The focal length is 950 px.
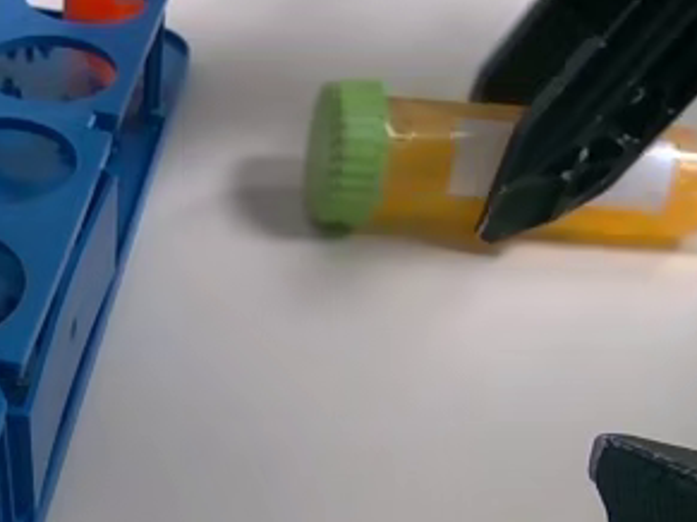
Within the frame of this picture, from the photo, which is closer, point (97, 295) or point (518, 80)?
point (97, 295)

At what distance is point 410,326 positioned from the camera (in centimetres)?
22.3

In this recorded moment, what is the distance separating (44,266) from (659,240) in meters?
0.169

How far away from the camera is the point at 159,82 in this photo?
0.258 m

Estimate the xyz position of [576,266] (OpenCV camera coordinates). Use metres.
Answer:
(0.056, 0.002, 0.253)

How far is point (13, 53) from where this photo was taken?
0.693ft

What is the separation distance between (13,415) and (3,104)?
2.98 inches

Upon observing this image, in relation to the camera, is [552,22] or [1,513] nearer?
[1,513]

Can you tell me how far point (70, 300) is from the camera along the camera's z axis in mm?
166

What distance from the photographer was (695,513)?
0.087 meters

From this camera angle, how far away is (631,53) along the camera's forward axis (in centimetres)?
21.3

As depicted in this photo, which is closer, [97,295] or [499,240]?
[97,295]

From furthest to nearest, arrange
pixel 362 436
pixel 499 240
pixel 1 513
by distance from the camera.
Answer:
1. pixel 499 240
2. pixel 362 436
3. pixel 1 513

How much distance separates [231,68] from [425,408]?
142 mm

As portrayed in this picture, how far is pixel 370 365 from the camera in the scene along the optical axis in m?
0.211

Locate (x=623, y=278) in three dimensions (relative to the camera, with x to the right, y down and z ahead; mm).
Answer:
(67, 5, 253)

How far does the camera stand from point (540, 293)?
24.1 cm

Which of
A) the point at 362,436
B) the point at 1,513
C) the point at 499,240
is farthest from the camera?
the point at 499,240

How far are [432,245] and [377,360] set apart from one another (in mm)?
46

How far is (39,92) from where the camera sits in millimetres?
212

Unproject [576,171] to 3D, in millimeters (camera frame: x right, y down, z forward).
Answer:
(49, -19, 227)

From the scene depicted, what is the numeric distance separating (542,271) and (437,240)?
0.088 feet

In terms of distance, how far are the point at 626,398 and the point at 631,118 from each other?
6.0 cm
